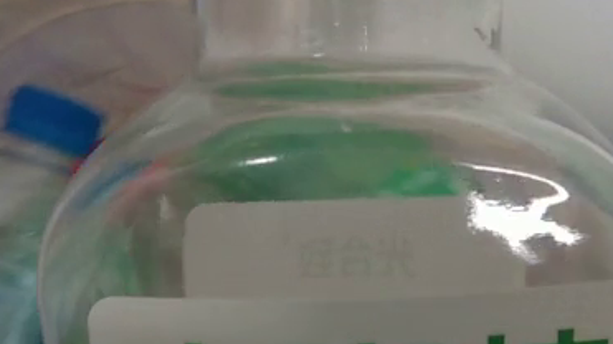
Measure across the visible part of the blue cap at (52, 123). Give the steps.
Physical size: about 1.9 cm
Edges: (45, 144), (62, 96)
Size in the image = sqrt((62 - 45)^2 + (144 - 96)^2) = 51 px
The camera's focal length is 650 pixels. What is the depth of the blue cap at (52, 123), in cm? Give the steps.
Distance = focal length * physical size / size in the image = 650 * 1.9 / 51 = 24.2 cm
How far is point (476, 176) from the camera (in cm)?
6.0
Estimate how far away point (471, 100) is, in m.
0.07
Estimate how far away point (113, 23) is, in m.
0.25
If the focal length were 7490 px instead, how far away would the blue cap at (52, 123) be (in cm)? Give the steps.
Distance = focal length * physical size / size in the image = 7490 * 1.9 / 51 = 279.0 cm
